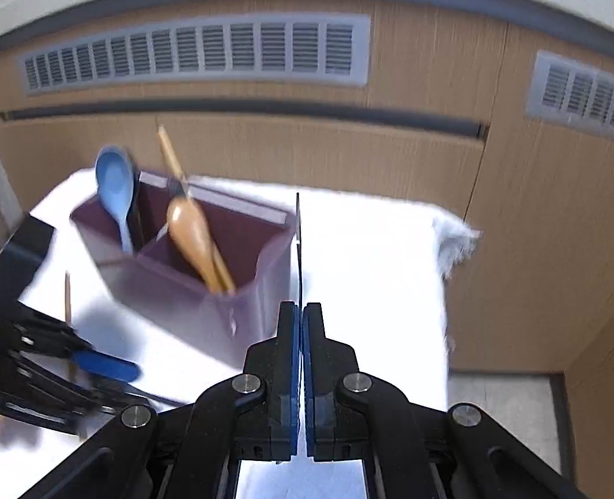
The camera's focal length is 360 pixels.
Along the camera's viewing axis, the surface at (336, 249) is 38.2 cm out.
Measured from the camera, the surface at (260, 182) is 48.1 cm away.
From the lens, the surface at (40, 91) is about 43.9 cm away.
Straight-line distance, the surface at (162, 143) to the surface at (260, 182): 21.9 cm.
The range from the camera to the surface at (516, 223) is 43.4 cm.
